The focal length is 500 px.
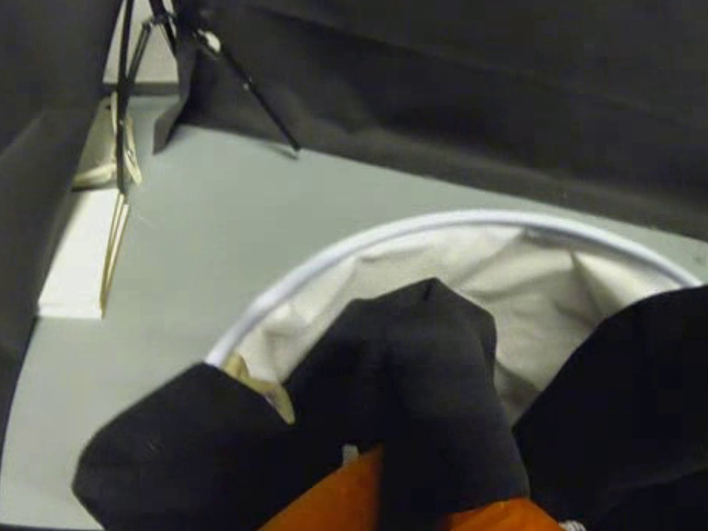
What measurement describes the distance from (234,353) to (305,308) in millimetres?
58

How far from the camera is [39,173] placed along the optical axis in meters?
0.66

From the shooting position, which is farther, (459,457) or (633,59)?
(633,59)

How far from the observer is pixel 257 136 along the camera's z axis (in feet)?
3.03

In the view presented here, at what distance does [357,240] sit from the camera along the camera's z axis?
1.018 ft

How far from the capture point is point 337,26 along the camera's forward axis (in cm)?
77.5

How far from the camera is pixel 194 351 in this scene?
2.311 ft

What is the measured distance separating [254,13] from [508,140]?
56.1 centimetres

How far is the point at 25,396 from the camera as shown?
0.64 metres

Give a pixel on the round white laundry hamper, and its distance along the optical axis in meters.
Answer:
[367, 250], 0.315 meters

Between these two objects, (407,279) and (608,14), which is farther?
(608,14)

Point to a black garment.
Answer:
(411, 368)

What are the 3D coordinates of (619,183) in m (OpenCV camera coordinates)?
(0.538, -0.185, 0.884)

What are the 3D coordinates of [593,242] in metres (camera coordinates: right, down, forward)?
(0.169, -0.017, 0.320)

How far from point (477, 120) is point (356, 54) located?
0.27 meters

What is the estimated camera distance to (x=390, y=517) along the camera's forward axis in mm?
104

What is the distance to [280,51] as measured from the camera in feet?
2.69

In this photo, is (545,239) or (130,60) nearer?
(545,239)

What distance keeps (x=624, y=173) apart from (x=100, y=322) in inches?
39.54
